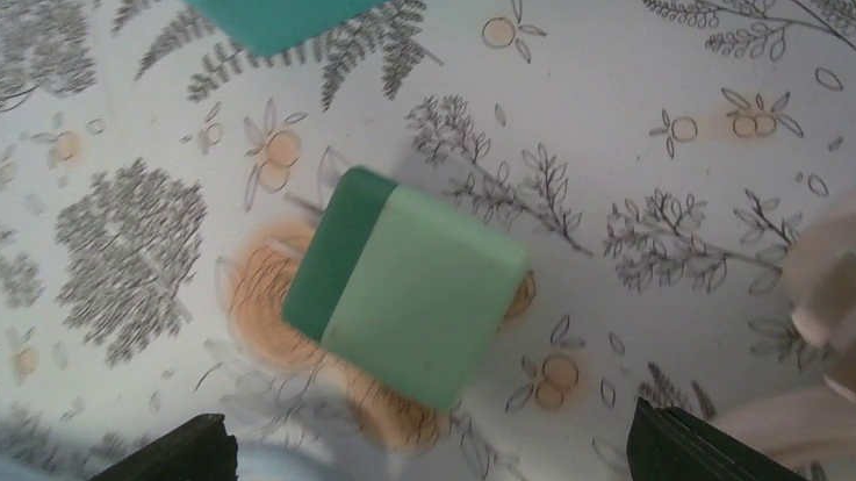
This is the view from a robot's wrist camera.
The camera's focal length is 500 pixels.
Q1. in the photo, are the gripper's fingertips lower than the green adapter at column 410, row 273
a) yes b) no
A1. a) yes

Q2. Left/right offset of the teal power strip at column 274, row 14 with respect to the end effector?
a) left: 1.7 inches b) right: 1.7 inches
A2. a) left: 1.7 inches

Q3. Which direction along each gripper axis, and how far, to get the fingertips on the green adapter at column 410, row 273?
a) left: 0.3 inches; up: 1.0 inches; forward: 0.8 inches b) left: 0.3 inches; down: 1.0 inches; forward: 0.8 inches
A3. a) left: 0.3 inches; up: 1.0 inches; forward: 0.8 inches

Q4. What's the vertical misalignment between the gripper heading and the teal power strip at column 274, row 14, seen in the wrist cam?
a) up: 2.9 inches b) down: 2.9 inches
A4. a) up: 2.9 inches

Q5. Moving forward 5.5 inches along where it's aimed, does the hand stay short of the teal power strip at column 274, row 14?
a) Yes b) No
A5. b) No

